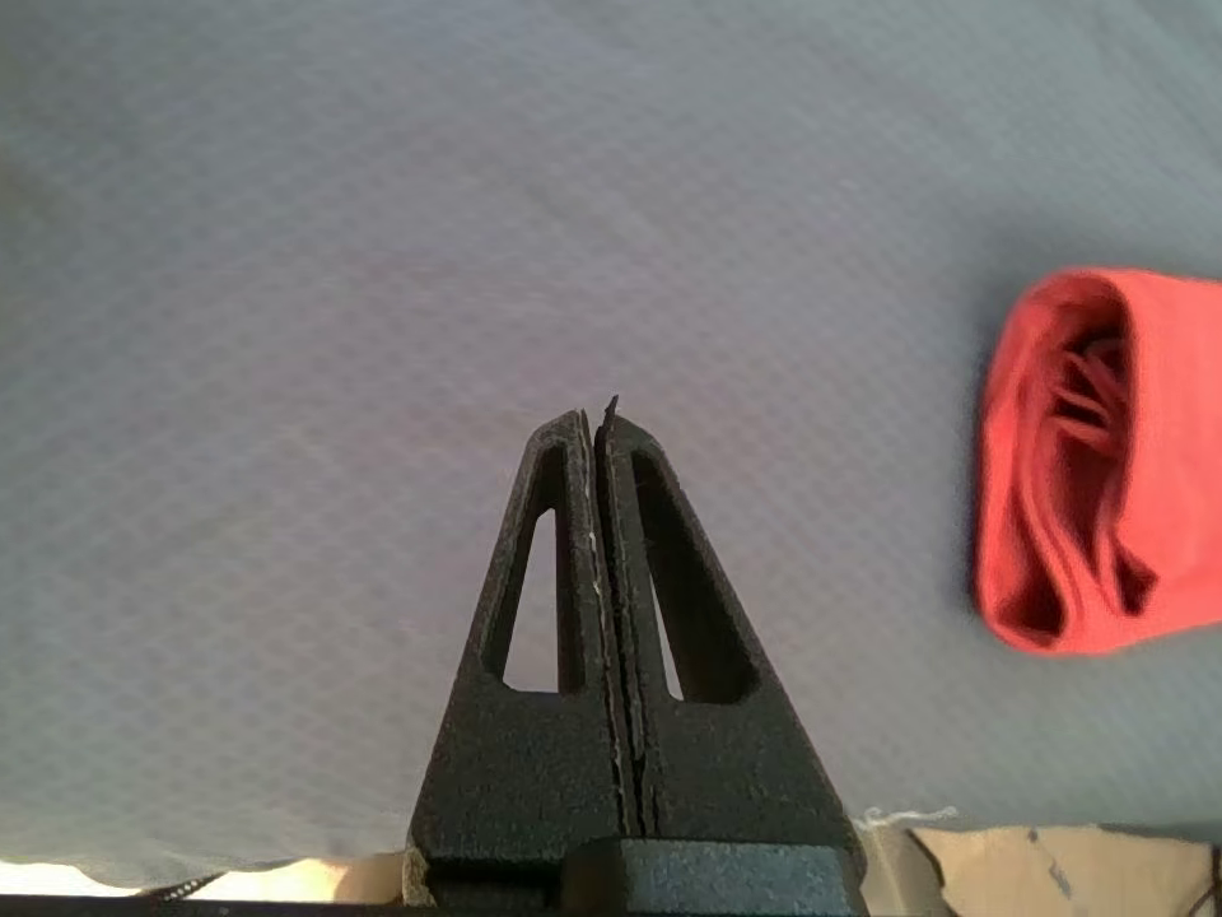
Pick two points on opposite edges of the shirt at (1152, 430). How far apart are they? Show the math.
Real span ~ 11.5 cm
Endpoints: (1152, 273), (1152, 637)
Apparent span = 637 - 273 = 364 px
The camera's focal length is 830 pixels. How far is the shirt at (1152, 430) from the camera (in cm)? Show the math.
Distance from the camera = focal length * real span / apparent span = 830 * 11.5 / 364 = 26.2 cm
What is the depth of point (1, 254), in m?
0.21
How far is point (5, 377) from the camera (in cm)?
20.7
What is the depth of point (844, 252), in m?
0.27
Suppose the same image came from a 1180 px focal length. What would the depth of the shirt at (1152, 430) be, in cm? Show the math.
Distance from the camera = focal length * real span / apparent span = 1180 * 11.5 / 364 = 37.3 cm
